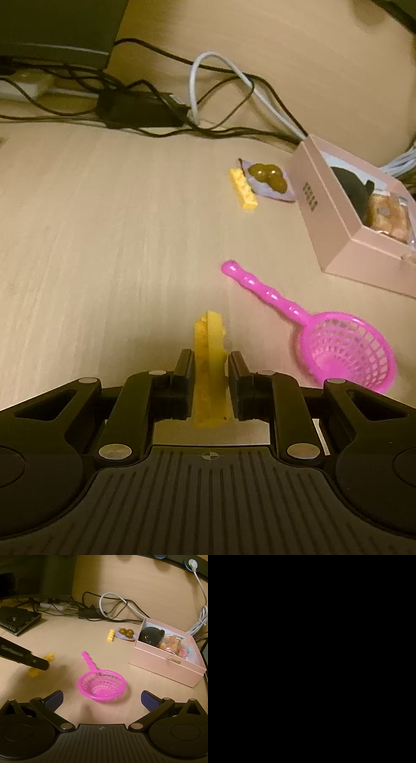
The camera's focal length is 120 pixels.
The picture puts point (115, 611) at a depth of 49 cm.
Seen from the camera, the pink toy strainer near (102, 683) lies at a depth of 23 cm.
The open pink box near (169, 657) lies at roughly 24 cm from the camera.
